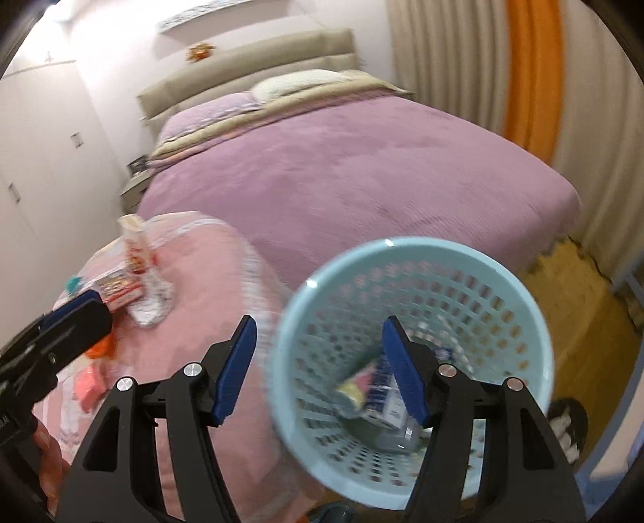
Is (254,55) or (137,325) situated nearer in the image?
(137,325)

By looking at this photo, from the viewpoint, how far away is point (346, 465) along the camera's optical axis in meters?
0.152

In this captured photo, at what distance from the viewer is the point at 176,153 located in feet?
3.968

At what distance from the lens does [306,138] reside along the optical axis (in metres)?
0.998

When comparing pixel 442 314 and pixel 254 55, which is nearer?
pixel 442 314

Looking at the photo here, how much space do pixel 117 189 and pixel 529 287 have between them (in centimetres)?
296.5

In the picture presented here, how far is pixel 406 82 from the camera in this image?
1811 mm

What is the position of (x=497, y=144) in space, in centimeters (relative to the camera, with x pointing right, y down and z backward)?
(73.7, -49.3, -76.3)

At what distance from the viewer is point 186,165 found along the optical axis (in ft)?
3.761

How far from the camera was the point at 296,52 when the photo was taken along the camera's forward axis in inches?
58.04

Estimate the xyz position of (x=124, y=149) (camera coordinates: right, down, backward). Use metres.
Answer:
(-1.814, -1.028, -1.559)

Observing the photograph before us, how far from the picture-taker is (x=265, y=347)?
20.6cm

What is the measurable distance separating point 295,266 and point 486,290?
361 mm

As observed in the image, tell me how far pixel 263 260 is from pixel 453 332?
0.927ft

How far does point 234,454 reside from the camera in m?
0.141

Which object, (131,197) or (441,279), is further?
(131,197)

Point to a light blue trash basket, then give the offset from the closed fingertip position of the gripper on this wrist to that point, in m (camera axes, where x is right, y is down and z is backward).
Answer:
(483, 281), offset (0.181, -0.014, -0.107)

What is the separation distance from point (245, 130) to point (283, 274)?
1193mm
